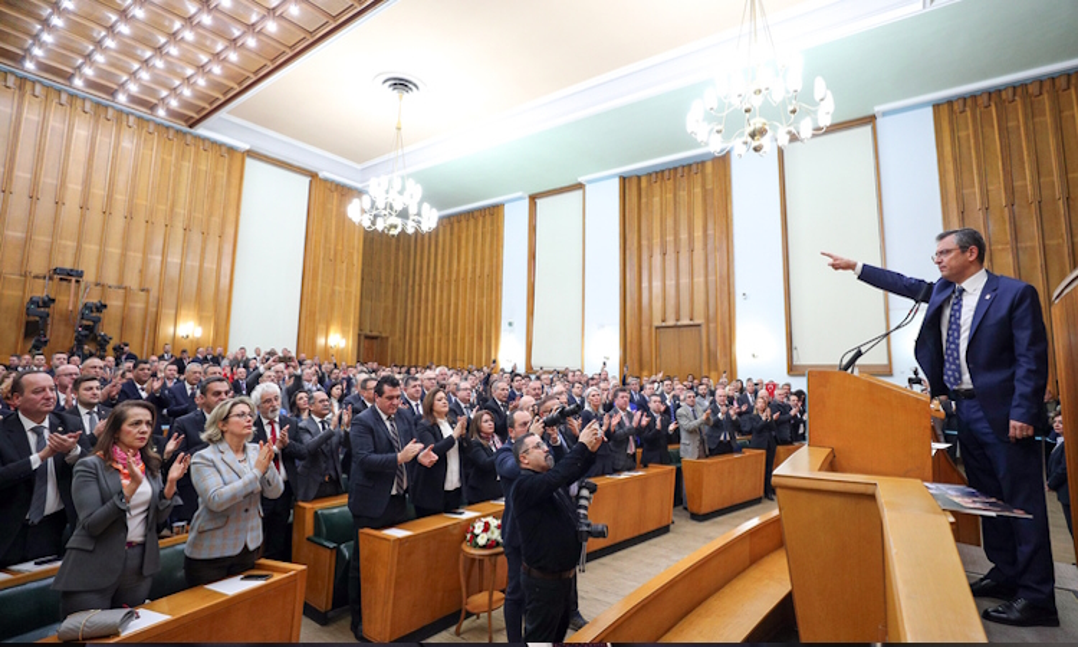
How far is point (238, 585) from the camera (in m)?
2.28
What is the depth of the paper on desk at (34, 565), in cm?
243.9
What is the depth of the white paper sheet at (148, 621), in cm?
192.1
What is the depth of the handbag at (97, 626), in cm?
179.7
